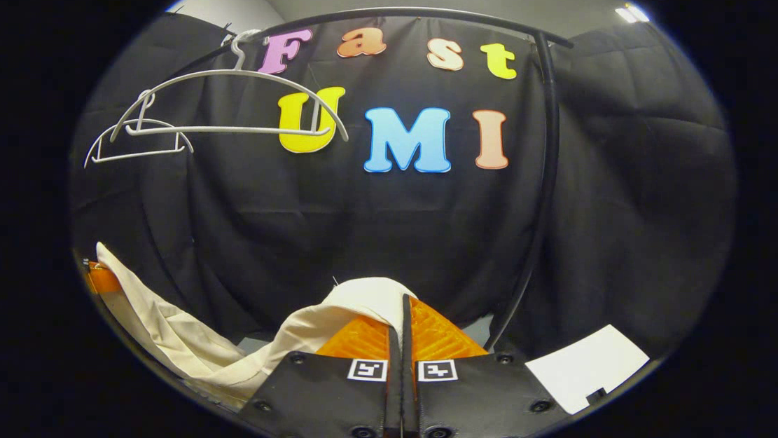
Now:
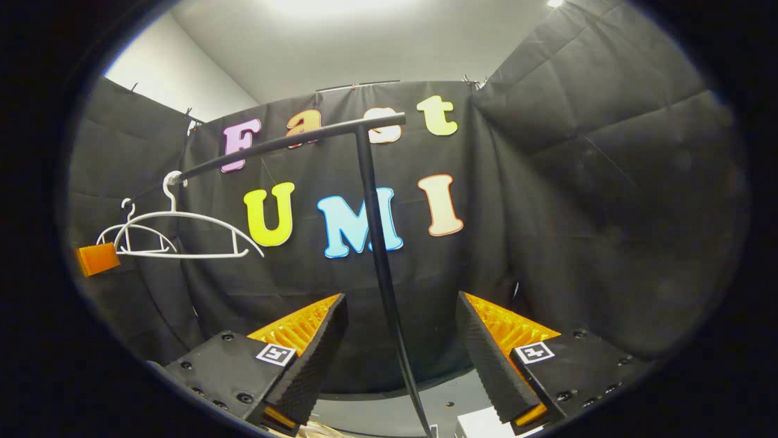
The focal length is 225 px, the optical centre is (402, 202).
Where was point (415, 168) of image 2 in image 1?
[472, 100]
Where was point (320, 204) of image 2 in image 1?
[369, 113]
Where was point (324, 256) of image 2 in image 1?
[363, 169]
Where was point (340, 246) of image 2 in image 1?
[383, 160]
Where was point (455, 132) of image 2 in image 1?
[514, 78]
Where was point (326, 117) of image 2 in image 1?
[387, 36]
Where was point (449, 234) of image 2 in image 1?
[493, 169]
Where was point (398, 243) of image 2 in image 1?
[446, 166]
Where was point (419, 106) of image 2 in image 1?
[483, 48]
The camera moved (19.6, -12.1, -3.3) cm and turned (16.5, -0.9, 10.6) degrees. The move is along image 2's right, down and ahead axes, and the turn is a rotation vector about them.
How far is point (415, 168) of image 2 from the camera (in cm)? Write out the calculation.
In image 1: (472, 100)
Lens distortion: too large to triangulate
Depth by eye ≈ 105.1 cm
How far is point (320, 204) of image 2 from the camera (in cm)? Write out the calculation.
In image 1: (369, 113)
Lens distortion: too large to triangulate
Depth by eye ≈ 95.8 cm
